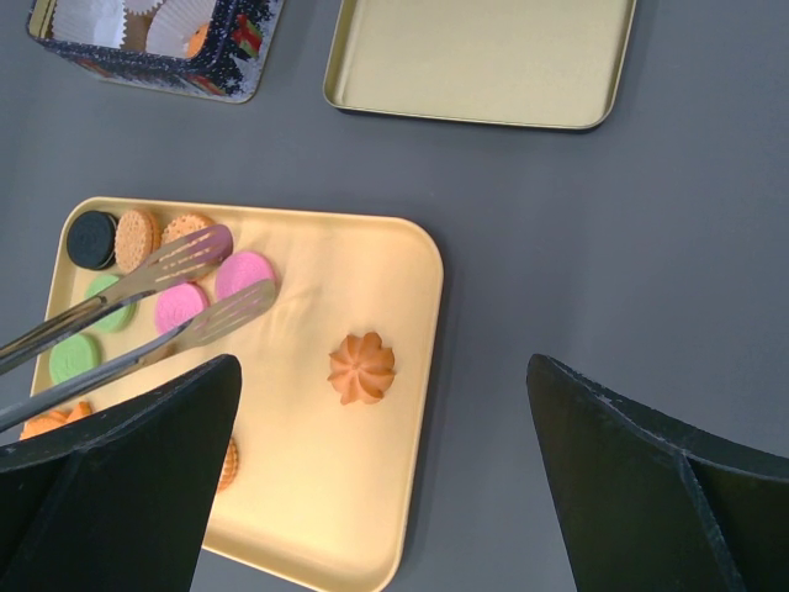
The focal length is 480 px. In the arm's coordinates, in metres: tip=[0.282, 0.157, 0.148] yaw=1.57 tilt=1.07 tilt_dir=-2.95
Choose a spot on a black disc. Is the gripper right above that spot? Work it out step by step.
Black disc: pixel (91, 233)
Going straight down, the gripper lands at: (463, 372)
Offset right in the picture ~ -0.276 m
Offset up in the picture ~ 0.104 m
Picture right, in the arm's axes = (cos(yaw), sin(yaw)) = (cos(1.57), sin(1.57)) = (0.001, 1.000)
Picture up, in the arm's axes = (-sin(yaw), cos(yaw)) = (-1.000, 0.001)
Move = offset right * picture right + offset up * picture up = -0.276 * (0.001, 1.000) + 0.104 * (-1.000, 0.001) = (-0.104, -0.276) m
Target = tip + move = (0.282, 0.157) + (-0.104, -0.276) = (0.178, -0.119) m
Length of the move = sqrt((-0.104)**2 + (-0.276)**2) = 0.295 m
Lined up (within 0.02 m)? 0.295 >= 0.02, so no
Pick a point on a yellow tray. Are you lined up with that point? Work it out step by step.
Yellow tray: pixel (313, 511)
Going straight down, the gripper lands at: (463, 372)
Offset right in the picture ~ -0.094 m
Offset up in the picture ~ -0.083 m
Picture right, in the arm's axes = (cos(yaw), sin(yaw)) = (cos(1.57), sin(1.57)) = (0.001, 1.000)
Picture up, in the arm's axes = (-sin(yaw), cos(yaw)) = (-1.000, 0.001)
Move = offset right * picture right + offset up * picture up = -0.094 * (0.001, 1.000) + (-0.083) * (-1.000, 0.001) = (0.083, -0.094) m
Target = tip + move = (0.282, 0.157) + (0.083, -0.094) = (0.365, 0.063) m
Length of the move = sqrt(0.083**2 + (-0.094)**2) = 0.125 m
Lined up (within 0.02 m)? 0.125 >= 0.02, so no
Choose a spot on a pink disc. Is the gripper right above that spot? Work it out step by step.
Pink disc: pixel (244, 268)
Going straight down, the gripper lands at: (463, 372)
Offset right in the picture ~ -0.143 m
Offset up in the picture ~ 0.069 m
Picture right, in the arm's axes = (cos(yaw), sin(yaw)) = (cos(1.57), sin(1.57)) = (0.001, 1.000)
Picture up, in the arm's axes = (-sin(yaw), cos(yaw)) = (-1.000, 0.001)
Move = offset right * picture right + offset up * picture up = -0.143 * (0.001, 1.000) + 0.069 * (-1.000, 0.001) = (-0.069, -0.143) m
Target = tip + move = (0.282, 0.157) + (-0.069, -0.143) = (0.213, 0.014) m
Length of the move = sqrt((-0.069)**2 + (-0.143)**2) = 0.159 m
Lined up (within 0.02 m)? 0.159 >= 0.02, so no
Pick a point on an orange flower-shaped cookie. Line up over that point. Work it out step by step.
Orange flower-shaped cookie: pixel (363, 364)
Going straight down, the gripper lands at: (463, 372)
Offset right in the picture ~ -0.057 m
Offset up in the picture ~ 0.005 m
Picture right, in the arm's axes = (cos(yaw), sin(yaw)) = (cos(1.57), sin(1.57)) = (0.001, 1.000)
Picture up, in the arm's axes = (-sin(yaw), cos(yaw)) = (-1.000, 0.001)
Move = offset right * picture right + offset up * picture up = -0.057 * (0.001, 1.000) + 0.005 * (-1.000, 0.001) = (-0.005, -0.057) m
Target = tip + move = (0.282, 0.157) + (-0.005, -0.057) = (0.277, 0.100) m
Length of the move = sqrt((-0.005)**2 + (-0.057)**2) = 0.057 m
Lined up to begin with (within 0.02 m)? 0.057 >= 0.02, so no
